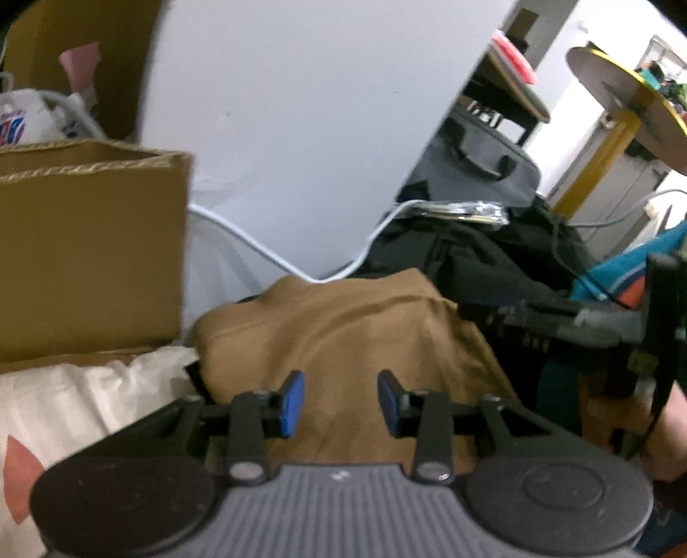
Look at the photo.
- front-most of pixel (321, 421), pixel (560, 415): pixel (321, 421)
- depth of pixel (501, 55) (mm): 296
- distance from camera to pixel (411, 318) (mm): 294
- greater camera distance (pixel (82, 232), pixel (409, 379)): pixel (409, 379)
